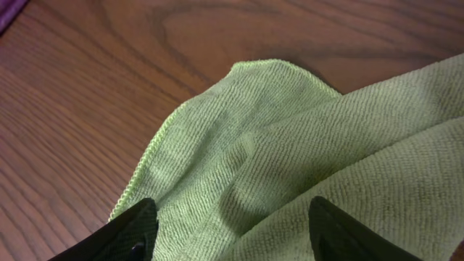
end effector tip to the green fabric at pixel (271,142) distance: 1.9 inches
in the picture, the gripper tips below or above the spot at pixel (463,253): above
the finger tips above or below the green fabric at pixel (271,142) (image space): below
